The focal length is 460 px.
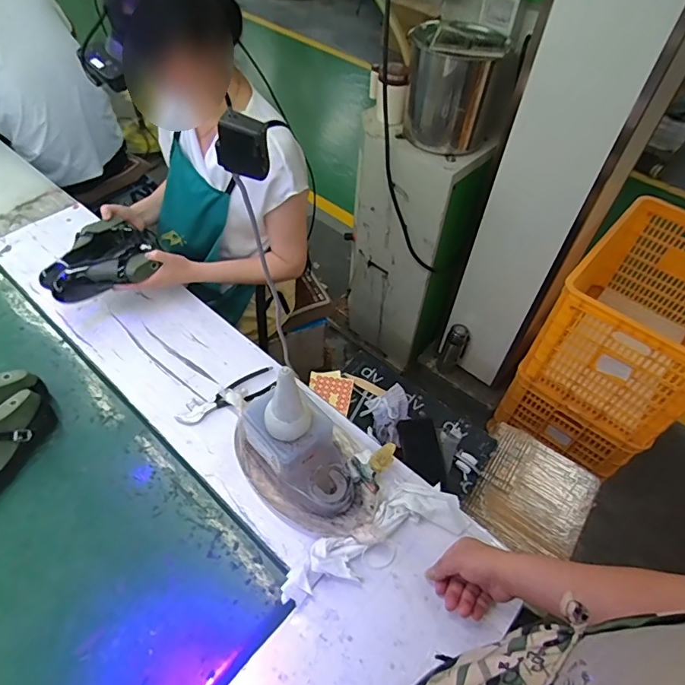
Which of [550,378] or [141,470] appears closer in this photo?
[141,470]

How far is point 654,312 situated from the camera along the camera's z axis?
1.57 metres

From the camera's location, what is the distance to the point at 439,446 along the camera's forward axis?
0.94 meters

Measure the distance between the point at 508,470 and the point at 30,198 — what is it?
1372mm

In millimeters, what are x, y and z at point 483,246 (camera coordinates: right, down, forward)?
(456, -307, 1491)

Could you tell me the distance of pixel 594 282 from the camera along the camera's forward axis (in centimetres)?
170.1

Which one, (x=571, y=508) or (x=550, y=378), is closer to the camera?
(x=571, y=508)

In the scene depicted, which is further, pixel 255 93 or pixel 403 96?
pixel 403 96

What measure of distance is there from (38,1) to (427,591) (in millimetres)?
1916

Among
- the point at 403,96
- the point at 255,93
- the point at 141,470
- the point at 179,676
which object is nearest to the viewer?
the point at 179,676

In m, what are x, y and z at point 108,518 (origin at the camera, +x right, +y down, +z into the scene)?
(-0.388, 0.292, 0.770)

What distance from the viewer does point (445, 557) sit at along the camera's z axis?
666 mm

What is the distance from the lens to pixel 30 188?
49.75 inches

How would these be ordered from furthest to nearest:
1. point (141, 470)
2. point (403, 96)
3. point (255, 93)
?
point (403, 96) → point (255, 93) → point (141, 470)

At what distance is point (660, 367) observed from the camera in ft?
3.62

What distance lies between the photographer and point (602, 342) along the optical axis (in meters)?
1.17

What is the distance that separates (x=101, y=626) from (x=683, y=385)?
49.65 inches

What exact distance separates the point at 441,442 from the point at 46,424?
0.76m

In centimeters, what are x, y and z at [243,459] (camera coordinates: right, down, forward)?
(-16.5, 19.7, 77.9)

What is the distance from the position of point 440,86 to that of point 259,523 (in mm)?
1078

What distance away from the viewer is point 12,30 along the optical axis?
134.5cm

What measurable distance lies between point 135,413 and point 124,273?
0.921 feet

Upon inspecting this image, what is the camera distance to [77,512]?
774 mm
